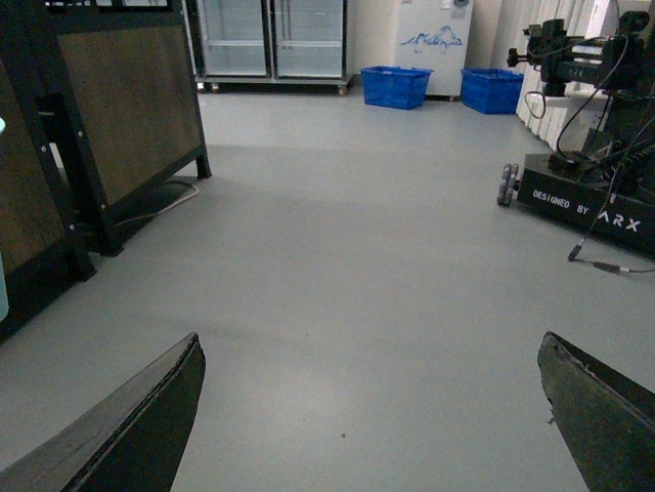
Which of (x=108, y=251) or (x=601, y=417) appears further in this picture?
(x=108, y=251)

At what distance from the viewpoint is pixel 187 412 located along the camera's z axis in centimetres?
9.0

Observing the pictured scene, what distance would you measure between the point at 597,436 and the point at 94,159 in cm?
126.3

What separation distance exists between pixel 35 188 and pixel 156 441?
3.553 feet

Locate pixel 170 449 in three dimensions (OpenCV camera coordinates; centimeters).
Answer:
(-3.2, 4.1, 8.3)

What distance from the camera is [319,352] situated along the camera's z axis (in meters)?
0.871

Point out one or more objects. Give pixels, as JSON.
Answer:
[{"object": "dark-framed wooden panel", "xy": [113, 113]}]

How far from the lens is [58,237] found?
100.2 cm

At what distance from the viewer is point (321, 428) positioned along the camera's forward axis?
0.708m

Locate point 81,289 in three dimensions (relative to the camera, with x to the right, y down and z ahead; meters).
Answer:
(-0.660, 0.103, 1.082)

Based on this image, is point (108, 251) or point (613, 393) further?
point (108, 251)

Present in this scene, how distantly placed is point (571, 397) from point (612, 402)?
0.011 meters

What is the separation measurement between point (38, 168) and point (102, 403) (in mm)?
1094

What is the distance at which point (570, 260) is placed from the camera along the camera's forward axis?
117.7cm

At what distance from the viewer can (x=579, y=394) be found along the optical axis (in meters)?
0.083

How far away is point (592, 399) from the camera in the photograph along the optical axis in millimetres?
81

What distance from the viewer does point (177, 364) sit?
85 mm
